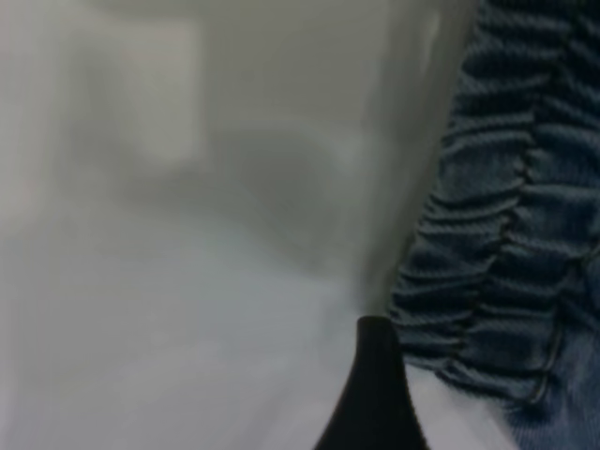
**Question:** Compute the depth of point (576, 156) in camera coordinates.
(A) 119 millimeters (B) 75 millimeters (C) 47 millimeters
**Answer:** (A)

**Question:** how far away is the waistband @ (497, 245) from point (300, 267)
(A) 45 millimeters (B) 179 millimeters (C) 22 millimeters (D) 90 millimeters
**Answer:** (A)

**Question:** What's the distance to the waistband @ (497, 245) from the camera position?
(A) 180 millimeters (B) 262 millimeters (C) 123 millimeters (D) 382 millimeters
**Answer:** (C)

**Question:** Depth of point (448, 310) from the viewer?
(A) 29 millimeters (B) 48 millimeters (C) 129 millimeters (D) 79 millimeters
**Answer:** (C)

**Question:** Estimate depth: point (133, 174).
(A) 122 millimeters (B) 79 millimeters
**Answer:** (A)

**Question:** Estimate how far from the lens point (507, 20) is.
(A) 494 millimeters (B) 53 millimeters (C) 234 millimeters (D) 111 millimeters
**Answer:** (D)

